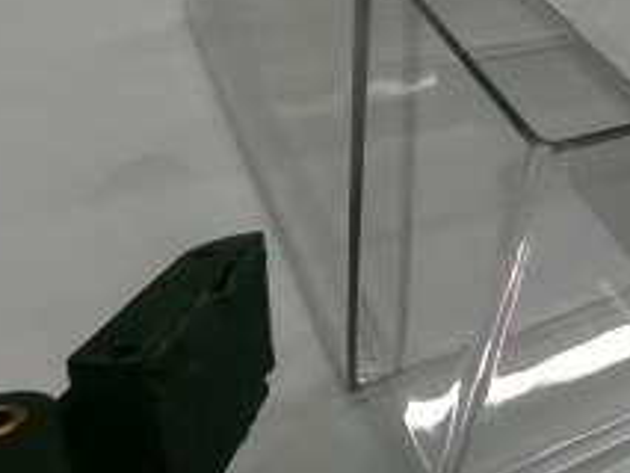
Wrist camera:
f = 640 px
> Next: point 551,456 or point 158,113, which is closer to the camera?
point 551,456
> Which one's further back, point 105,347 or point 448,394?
point 448,394
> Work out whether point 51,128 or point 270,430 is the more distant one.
point 51,128
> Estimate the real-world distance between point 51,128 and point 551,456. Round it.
0.18 meters
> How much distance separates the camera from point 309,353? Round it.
0.17 meters
